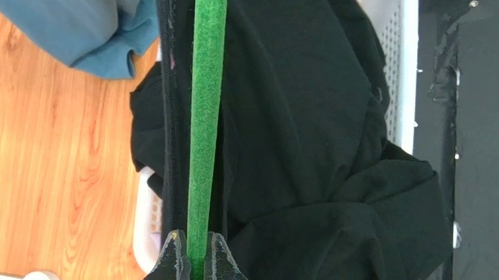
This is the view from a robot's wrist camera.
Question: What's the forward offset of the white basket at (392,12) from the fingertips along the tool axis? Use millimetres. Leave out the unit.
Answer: 348

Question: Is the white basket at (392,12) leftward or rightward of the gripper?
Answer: right

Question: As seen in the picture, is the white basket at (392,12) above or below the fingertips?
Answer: above

